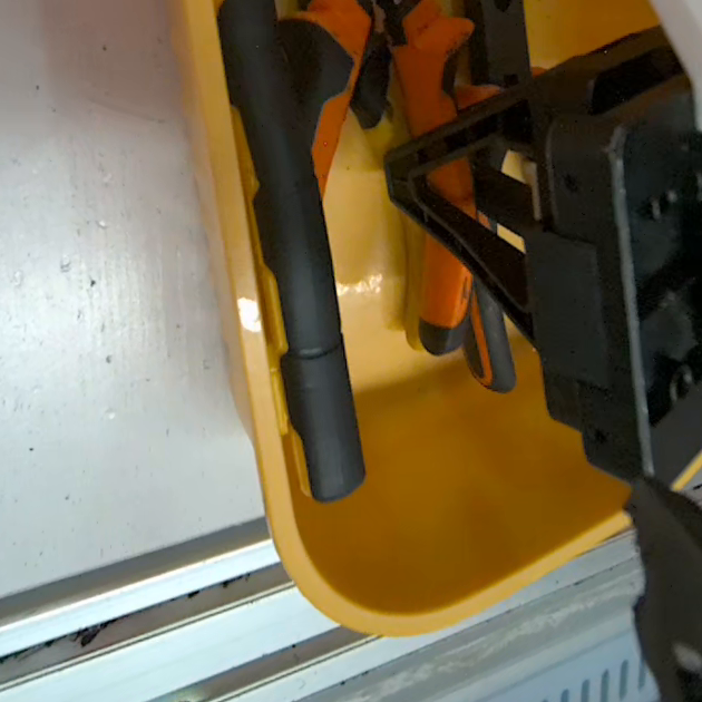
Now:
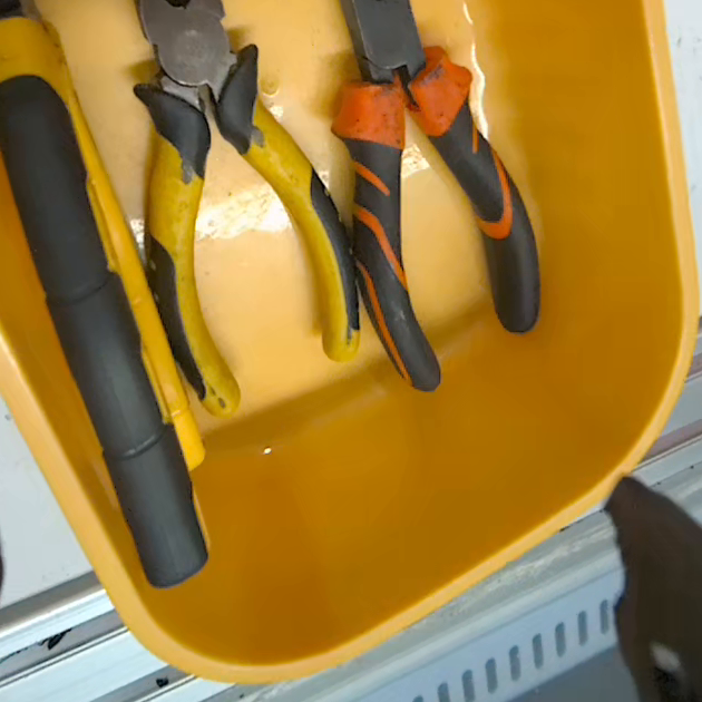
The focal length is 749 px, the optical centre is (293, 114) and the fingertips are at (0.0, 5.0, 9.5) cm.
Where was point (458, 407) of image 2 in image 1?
[511, 418]
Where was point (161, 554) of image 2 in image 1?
[323, 464]
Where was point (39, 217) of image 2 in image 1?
[254, 115]
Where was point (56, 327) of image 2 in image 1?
[258, 218]
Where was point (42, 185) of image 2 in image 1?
[257, 87]
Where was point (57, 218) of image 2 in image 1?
[267, 118]
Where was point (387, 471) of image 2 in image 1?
[450, 467]
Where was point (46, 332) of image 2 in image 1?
[250, 219]
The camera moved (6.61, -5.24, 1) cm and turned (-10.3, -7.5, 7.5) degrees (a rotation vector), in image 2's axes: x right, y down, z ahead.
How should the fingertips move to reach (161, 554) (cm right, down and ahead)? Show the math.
Match in image 1: (323, 464)
Lens distortion: small
Without the rotation = (323, 464) rotated by (10.3, 7.5, -7.5) degrees = (452, 303)
Disparity in x = 452 - 161 = 291 px
Pixels from centre = 452 - 293 = 159 px
Depth = (focal length · move right - pixels from centre · move ahead) / disparity = (749 · 6.61 - 159 · 1) / 291 = (4950.89 - 159) / 291 = 4791.89 / 291 = 16.5 cm
Right of the camera ≈ -2.9 cm
Down from the camera ≈ 9.1 cm
Offset = (right, down, depth) - fingertips = (-2.9, 9.1, 16.5) - (0.0, 5.0, 9.5) = (-2.9, 4.1, 7.0) cm
Between the fingers? no
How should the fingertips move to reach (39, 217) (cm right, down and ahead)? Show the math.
Match in image 1: (254, 115)
Lens distortion: small
Without the rotation = (254, 115) rotated by (10.3, 7.5, -7.5) degrees = (344, -22)
Disparity in x = 344 - 39 = 305 px
Pixels from centre = 344 - 293 = 51 px
Depth = (focal length · move right - pixels from centre · move ahead) / disparity = (749 · 6.61 - 51 · 1) / 305 = (4950.89 - 51) / 305 = 4899.89 / 305 = 16.1 cm
Right of the camera = (x - centre x) · depth / focal length = (39 - 293) · 16.1 / 749 = -5.5 cm
Down from the camera = (y - centre y) · depth / focal length = (217 - 114) · 16.1 / 749 = 2.2 cm
Offset = (right, down, depth) - fingertips = (-5.5, 2.2, 16.1) - (0.0, 5.0, 9.5) = (-5.5, -2.8, 6.6) cm
Between the fingers? no
